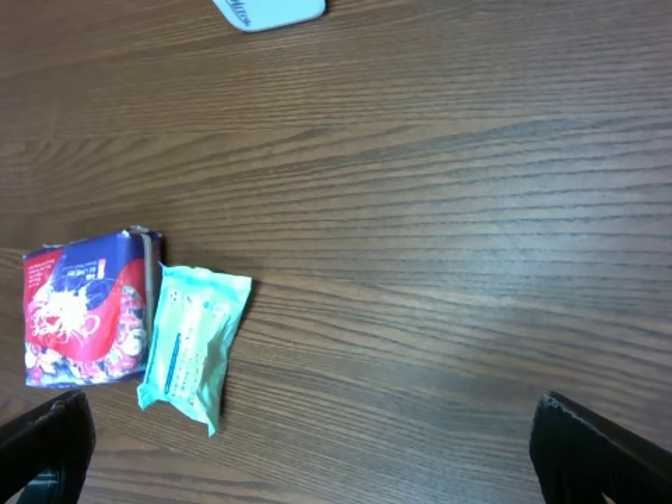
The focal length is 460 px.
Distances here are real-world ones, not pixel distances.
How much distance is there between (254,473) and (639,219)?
0.33 meters

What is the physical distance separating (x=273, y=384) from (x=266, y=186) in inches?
6.34

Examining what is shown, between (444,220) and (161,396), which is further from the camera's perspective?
(161,396)

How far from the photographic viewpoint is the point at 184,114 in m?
0.42

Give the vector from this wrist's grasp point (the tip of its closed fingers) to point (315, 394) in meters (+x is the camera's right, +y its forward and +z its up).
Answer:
(-0.010, 0.252, -0.074)

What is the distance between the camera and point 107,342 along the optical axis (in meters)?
0.35

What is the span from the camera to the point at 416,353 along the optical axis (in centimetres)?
32.3

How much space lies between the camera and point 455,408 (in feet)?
1.02

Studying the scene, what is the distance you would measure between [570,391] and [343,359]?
0.15 m

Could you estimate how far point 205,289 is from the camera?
365 millimetres

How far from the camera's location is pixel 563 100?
304 millimetres

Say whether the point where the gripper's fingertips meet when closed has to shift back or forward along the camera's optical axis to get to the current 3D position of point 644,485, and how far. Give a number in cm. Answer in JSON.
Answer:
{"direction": "back", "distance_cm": 2.8}

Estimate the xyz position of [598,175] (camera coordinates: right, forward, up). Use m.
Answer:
(0.164, 0.293, 0.048)

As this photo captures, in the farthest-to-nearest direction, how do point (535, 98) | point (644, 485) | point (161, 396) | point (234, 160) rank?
point (234, 160) → point (161, 396) → point (535, 98) → point (644, 485)

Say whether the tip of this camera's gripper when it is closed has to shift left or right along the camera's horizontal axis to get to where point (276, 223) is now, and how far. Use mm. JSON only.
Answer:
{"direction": "left", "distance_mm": 43}

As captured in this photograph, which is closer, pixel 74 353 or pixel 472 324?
pixel 472 324

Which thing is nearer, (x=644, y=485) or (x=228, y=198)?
(x=644, y=485)

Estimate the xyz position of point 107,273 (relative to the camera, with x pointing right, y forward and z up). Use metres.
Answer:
(-0.187, 0.359, -0.018)

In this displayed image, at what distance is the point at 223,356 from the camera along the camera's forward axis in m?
0.37

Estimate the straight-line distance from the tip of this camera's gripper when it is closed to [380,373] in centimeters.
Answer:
24.5

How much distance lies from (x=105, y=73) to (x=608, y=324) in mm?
502

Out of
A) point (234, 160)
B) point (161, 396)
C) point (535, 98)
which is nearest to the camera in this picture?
point (535, 98)

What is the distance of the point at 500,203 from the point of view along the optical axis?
1.025 ft

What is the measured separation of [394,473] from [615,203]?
0.23m

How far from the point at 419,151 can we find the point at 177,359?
24.7 cm

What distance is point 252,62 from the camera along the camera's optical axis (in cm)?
39.5

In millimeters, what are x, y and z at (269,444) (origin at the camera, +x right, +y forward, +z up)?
(-53, 356, -152)
